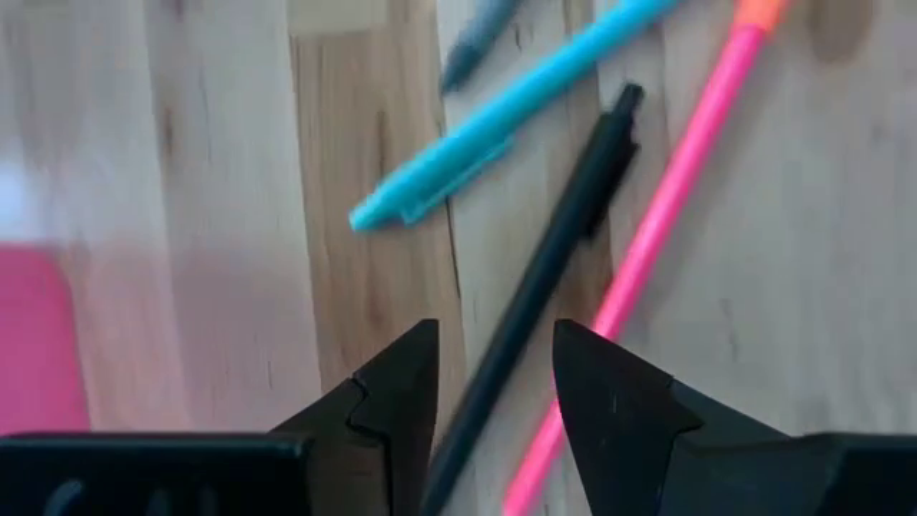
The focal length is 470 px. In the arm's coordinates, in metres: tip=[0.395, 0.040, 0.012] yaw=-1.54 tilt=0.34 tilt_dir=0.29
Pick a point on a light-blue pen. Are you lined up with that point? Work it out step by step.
Light-blue pen: pixel (502, 115)
Where the gripper would land: (504, 328)
Offset right in the image: about -0.001 m
Offset up in the image: about 0.059 m
Image right, in the arm's axes = (cos(yaw), sin(yaw)) = (cos(-1.54), sin(-1.54)) = (0.031, -1.000)
Image up, in the arm's axes = (-sin(yaw), cos(yaw)) = (1.000, 0.031)
Move = offset right * image right + offset up * image up = -0.001 * (0.031, -1.000) + 0.059 * (1.000, 0.031) = (0.059, 0.003) m
New position = tip + move = (0.395, 0.040) + (0.059, 0.003) = (0.454, 0.043) m
Distance to move = sqrt(0.059^2 + 0.003^2) = 0.059 m
Lined up (within 0.02 m)? 0.059 >= 0.02, so no
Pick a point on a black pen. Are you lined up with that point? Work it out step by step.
Black pen: pixel (552, 273)
Where the gripper would land: (504, 328)
Offset right in the image: about 0.013 m
Offset up in the image: about 0.017 m
Image right, in the arm's axes = (cos(yaw), sin(yaw)) = (cos(-1.54), sin(-1.54)) = (0.031, -1.000)
Image up, in the arm's axes = (-sin(yaw), cos(yaw)) = (1.000, 0.031)
Move = offset right * image right + offset up * image up = 0.013 * (0.031, -1.000) + 0.017 * (1.000, 0.031) = (0.017, -0.012) m
New position = tip + move = (0.395, 0.040) + (0.017, -0.012) = (0.412, 0.028) m
Distance to move = sqrt(0.017^2 + (-0.012)^2) = 0.021 m
Lined up (within 0.02 m)? 0.021 >= 0.02, so no
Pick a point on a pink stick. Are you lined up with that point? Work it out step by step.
Pink stick: pixel (659, 230)
Where the gripper would land: (504, 328)
Offset right in the image: about 0.042 m
Offset up in the image: about 0.028 m
Image right, in the arm's axes = (cos(yaw), sin(yaw)) = (cos(-1.54), sin(-1.54)) = (0.031, -1.000)
Image up, in the arm's axes = (-sin(yaw), cos(yaw)) = (1.000, 0.031)
Move = offset right * image right + offset up * image up = 0.042 * (0.031, -1.000) + 0.028 * (1.000, 0.031) = (0.029, -0.041) m
New position = tip + move = (0.395, 0.040) + (0.029, -0.041) = (0.424, -0.001) m
Distance to move = sqrt(0.029^2 + (-0.041)^2) = 0.050 m
Lined up (within 0.02 m)? 0.050 >= 0.02, so no
